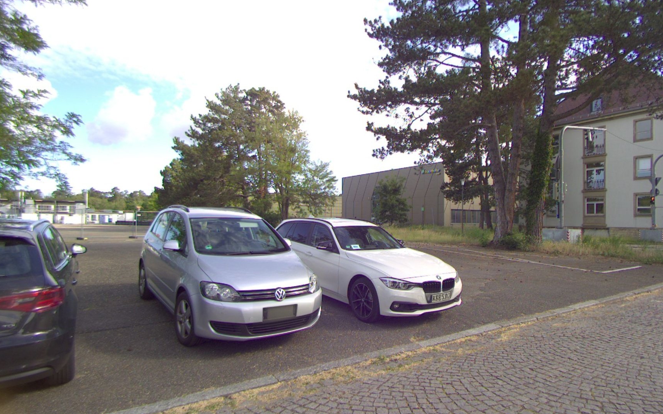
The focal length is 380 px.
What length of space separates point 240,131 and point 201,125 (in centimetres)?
507

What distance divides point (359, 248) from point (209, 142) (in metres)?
45.3

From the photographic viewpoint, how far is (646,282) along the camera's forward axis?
9.32 meters

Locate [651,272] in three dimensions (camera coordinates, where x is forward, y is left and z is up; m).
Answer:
(10.76, -9.13, -1.79)

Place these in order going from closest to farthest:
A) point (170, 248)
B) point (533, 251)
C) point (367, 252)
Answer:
point (170, 248), point (367, 252), point (533, 251)

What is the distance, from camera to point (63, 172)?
13.8 m

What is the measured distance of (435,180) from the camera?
58.0 metres

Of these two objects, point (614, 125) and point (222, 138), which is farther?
point (222, 138)

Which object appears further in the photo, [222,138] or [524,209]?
[222,138]

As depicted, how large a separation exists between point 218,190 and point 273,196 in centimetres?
1010

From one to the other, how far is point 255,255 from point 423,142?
37.0 ft

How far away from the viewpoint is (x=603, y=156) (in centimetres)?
3911

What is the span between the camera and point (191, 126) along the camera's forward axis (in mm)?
48584

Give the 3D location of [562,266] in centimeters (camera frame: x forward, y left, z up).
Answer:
(1146, -701, -174)

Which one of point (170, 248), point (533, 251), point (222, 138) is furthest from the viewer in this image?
point (222, 138)

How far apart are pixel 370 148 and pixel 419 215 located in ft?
140

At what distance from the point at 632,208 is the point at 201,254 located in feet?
147

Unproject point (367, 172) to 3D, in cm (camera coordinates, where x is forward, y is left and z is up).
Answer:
(7216, -683, 622)

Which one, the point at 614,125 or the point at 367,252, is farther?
the point at 614,125

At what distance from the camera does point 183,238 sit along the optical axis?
16.3 ft

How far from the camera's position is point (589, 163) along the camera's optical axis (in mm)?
42473

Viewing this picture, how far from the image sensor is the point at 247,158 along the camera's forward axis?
159 ft

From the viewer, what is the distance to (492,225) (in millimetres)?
18799
